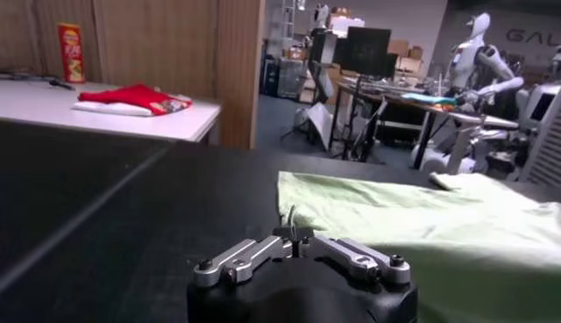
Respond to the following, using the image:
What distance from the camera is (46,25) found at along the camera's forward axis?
135.5 centimetres

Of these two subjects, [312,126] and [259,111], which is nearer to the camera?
[312,126]

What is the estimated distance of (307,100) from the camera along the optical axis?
5.995m

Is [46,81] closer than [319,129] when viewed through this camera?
Yes

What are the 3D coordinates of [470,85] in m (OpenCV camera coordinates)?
(1.717, -0.695, 2.587)

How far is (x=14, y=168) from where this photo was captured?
0.431m

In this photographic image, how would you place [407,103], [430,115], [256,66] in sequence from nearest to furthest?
[256,66]
[407,103]
[430,115]

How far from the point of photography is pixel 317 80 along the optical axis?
3736mm

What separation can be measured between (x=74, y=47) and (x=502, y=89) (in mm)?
2864

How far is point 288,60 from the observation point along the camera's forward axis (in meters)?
6.087

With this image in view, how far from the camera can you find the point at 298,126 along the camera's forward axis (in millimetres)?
3785

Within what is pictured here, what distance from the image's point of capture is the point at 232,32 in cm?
113.5

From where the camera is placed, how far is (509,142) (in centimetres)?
150.3

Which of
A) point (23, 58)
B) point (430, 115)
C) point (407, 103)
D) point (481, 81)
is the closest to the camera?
point (23, 58)

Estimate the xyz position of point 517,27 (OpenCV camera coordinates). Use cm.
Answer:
(544.7, -309.2, 656.4)

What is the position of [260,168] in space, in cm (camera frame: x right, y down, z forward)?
(-3.8, 1.1, 54.9)

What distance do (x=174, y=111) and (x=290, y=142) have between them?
2.604 metres

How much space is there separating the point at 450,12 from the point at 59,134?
27.751 ft

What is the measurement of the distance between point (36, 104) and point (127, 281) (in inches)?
29.89

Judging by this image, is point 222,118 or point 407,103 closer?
point 222,118

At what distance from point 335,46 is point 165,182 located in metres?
2.759

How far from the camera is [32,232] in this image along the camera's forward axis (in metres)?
0.306

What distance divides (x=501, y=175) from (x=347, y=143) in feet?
5.732
